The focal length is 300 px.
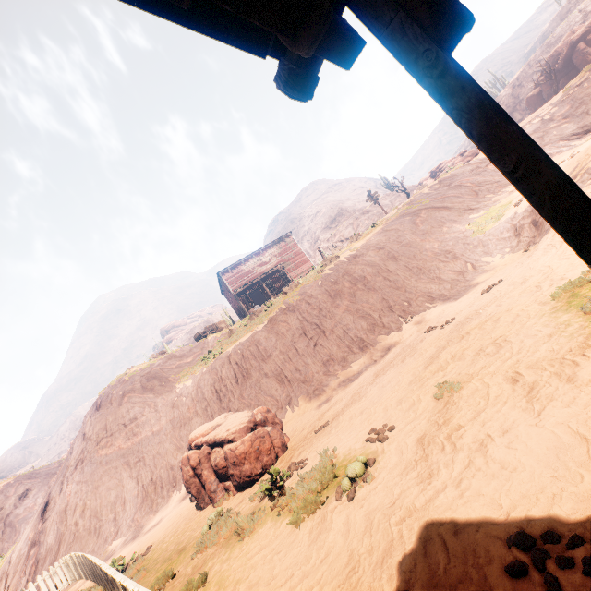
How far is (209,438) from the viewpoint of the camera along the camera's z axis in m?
9.27

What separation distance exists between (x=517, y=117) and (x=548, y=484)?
236ft

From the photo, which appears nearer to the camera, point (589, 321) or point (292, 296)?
point (589, 321)

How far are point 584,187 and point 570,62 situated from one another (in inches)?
1520

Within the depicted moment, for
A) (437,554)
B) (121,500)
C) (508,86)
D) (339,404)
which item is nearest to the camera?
(437,554)

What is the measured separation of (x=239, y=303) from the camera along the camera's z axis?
3284cm

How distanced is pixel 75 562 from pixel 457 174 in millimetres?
30412

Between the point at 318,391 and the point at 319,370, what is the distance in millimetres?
1320

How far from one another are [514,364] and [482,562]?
10.9 feet

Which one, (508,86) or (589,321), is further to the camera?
(508,86)

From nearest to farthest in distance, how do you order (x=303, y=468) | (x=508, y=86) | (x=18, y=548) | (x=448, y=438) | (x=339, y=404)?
(x=448, y=438)
(x=303, y=468)
(x=339, y=404)
(x=18, y=548)
(x=508, y=86)

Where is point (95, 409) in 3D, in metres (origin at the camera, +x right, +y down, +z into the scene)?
(-12.87, 7.34, 19.02)

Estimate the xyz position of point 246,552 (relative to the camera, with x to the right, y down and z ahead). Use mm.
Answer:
(-816, 4246, 4879)

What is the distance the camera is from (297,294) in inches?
716

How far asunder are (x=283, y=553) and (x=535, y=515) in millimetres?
3407

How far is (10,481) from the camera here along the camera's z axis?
35.3m

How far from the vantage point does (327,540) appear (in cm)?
383

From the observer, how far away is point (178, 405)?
649 inches

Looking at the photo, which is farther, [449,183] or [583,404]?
[449,183]

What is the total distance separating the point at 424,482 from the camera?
3586 millimetres

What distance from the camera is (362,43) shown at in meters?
1.67

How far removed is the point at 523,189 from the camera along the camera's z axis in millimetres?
1409

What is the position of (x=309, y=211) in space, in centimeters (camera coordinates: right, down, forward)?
(340, -1985, 7019)
